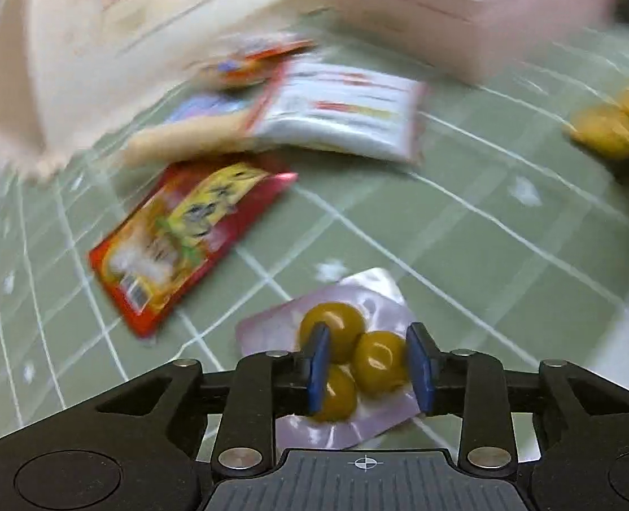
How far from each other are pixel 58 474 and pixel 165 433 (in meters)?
0.022

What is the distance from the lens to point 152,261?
228 millimetres

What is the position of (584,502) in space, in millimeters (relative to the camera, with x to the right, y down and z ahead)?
(37, 37, 44)

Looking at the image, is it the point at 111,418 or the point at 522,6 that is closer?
the point at 111,418

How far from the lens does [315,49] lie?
0.344 metres

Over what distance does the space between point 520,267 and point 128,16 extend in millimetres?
430

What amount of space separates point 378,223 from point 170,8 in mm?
340

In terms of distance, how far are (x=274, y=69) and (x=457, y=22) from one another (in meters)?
0.157

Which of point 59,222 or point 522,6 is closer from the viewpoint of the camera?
point 522,6

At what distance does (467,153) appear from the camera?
0.731 ft

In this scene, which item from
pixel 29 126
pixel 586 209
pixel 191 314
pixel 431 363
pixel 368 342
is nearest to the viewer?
pixel 431 363

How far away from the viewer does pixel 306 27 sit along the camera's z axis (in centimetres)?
38.1

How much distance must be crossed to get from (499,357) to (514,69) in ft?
0.702

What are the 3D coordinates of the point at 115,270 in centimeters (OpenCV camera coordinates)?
(-12.4, 1.1, 24.1)

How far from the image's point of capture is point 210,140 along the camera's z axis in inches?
9.99

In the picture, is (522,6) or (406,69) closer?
(522,6)

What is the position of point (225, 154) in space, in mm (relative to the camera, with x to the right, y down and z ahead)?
(-58, -63, 261)

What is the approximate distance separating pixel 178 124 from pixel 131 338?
0.141m

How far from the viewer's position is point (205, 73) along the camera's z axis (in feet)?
1.031

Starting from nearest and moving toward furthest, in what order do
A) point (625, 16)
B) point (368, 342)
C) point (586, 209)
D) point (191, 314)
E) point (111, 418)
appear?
1. point (111, 418)
2. point (368, 342)
3. point (586, 209)
4. point (191, 314)
5. point (625, 16)

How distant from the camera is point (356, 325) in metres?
0.149

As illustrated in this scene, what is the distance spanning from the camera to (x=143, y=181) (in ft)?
0.980

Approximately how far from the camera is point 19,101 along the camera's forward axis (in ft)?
1.714
